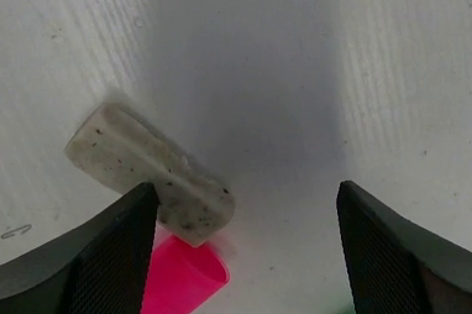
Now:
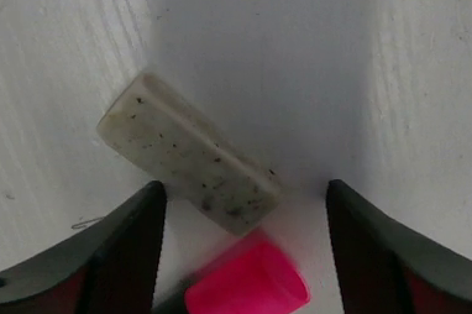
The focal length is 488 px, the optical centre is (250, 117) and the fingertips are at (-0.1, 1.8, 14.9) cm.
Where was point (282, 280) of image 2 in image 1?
[202, 267]
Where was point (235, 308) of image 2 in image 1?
[162, 296]
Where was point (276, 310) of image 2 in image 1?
[198, 295]
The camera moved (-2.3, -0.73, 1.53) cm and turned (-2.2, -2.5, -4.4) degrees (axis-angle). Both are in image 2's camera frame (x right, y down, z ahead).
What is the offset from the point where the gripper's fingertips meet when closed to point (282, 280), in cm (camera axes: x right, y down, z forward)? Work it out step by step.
Same point in image 1: (202, 267)
Lens distortion: small
With the camera's turn undone = (202, 267) rotated by (2.2, 2.5, 4.4) degrees = (213, 243)
Parallax in x = 213 - 282 = -69 px
Pixels from centre = 213 - 250 = -37 px
Depth = (focal length × move right - pixels from centre × move ahead) / parallax = (488 × (-2.3) - (-37) × 1.53) / (-69) = (-1122.4 - (-56.61)) / (-69) = -1065.79 / (-69) = 15.4 cm
Right of the camera = (x - centre x) × depth / focal length = (282 - 250) × 15.4 / 488 = 1.0 cm
Down from the camera = (y - centre y) × depth / focal length = (280 - 117) × 15.4 / 488 = 5.1 cm
Offset = (right, down, depth) - fingertips = (1.0, 5.1, 15.4) - (-0.1, 1.8, 14.9) = (1.1, 3.3, 0.5) cm
Between the fingers? no
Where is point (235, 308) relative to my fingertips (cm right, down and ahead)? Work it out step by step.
Same point in image 1: (162, 296)
Lens distortion: small
With the camera's turn undone = (162, 296) rotated by (2.2, 2.5, 4.4) degrees = (172, 268)
Parallax in x = 172 - 235 = -63 px
Pixels from centre = 172 - 250 = -78 px
Depth = (focal length × move right - pixels from centre × move ahead) / parallax = (488 × (-2.3) - (-78) × 1.53) / (-63) = (-1122.4 - (-119.34)) / (-63) = -1003.06 / (-63) = 15.9 cm
Right of the camera = (x - centre x) × depth / focal length = (235 - 250) × 15.9 / 488 = -0.5 cm
Down from the camera = (y - centre y) × depth / focal length = (308 - 117) × 15.9 / 488 = 6.2 cm
Offset = (right, down, depth) - fingertips = (-0.5, 6.2, 15.9) - (-0.1, 1.8, 14.9) = (-0.4, 4.4, 1.0) cm
Between the fingers? no
